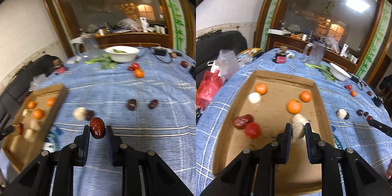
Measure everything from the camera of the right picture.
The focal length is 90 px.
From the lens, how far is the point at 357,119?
277 millimetres

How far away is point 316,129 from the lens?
0.688 feet

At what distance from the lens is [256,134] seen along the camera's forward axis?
14.7cm

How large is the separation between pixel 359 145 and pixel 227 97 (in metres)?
0.39

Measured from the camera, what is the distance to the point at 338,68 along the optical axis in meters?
0.53

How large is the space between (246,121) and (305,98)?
0.17 m

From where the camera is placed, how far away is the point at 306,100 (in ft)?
0.85

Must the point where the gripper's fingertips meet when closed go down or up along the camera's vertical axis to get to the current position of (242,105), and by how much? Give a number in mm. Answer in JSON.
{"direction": "up", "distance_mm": 23}

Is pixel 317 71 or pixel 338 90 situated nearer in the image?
pixel 338 90

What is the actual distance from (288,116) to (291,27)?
1.34m

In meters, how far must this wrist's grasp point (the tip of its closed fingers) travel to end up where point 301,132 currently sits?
0.01

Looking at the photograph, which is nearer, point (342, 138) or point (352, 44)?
point (342, 138)

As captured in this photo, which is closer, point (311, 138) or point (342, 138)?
point (311, 138)

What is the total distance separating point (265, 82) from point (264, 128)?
16.1cm

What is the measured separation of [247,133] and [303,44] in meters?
1.07

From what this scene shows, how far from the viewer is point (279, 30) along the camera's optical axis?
904mm

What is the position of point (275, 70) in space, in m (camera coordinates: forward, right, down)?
(0.358, -0.074, -0.111)

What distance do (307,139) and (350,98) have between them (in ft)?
1.24

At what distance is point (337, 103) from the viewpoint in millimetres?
317

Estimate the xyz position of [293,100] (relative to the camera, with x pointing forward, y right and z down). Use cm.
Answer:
(22.1, -0.2, 0.5)

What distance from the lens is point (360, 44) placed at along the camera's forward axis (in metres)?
0.82

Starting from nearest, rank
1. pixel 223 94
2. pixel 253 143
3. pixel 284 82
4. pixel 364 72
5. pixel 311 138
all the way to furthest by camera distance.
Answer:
pixel 311 138 → pixel 253 143 → pixel 223 94 → pixel 284 82 → pixel 364 72

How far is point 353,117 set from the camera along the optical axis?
10.93 inches

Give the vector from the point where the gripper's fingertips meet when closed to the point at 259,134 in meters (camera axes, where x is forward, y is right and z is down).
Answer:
(0.026, -0.070, 0.027)

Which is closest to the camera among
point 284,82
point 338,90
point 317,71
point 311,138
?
point 311,138

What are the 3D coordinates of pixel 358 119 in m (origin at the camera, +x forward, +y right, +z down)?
(0.283, 0.244, 0.078)

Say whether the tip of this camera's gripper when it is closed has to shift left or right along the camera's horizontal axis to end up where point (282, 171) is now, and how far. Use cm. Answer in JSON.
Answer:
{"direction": "left", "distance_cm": 2.7}
